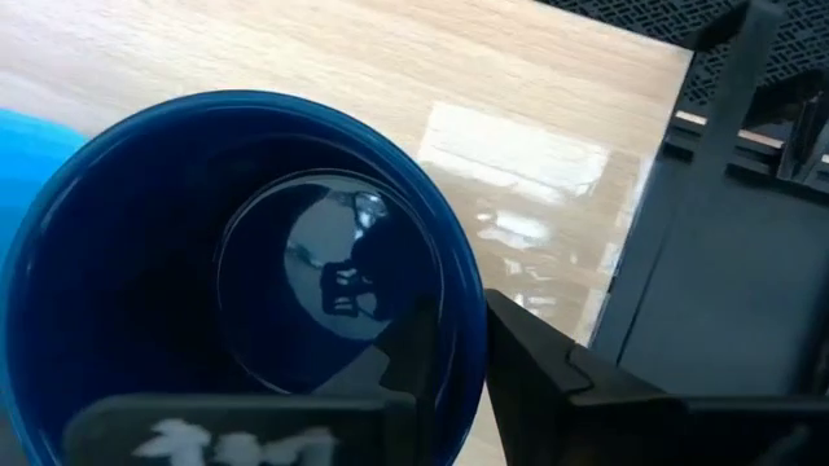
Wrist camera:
jaw tips to the dark-blue mug at [233, 299] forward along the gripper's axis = 29 mm
